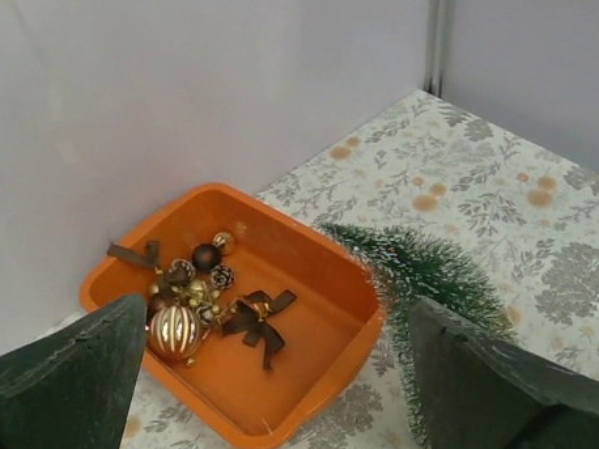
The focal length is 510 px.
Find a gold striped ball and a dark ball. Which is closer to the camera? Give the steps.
Gold striped ball: at (175, 333), depth ≈ 68.2 cm
Dark ball: at (207, 255), depth ≈ 79.8 cm
Depths: 68.2 < 79.8
Closer: gold striped ball
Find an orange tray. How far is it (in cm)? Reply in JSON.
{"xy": [254, 406], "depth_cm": 66.7}
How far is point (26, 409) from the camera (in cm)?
8.0
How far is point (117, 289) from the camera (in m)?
0.747
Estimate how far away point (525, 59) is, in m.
0.882
